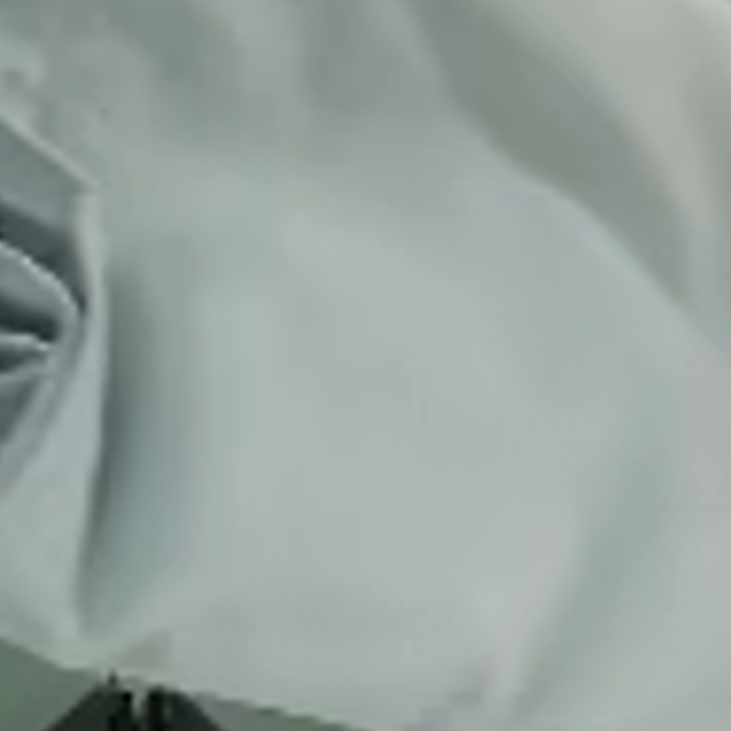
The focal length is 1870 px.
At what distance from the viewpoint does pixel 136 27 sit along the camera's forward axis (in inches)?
13.10

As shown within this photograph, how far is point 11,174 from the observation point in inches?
12.63

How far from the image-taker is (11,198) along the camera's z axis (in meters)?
0.32

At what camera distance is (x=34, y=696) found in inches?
12.92
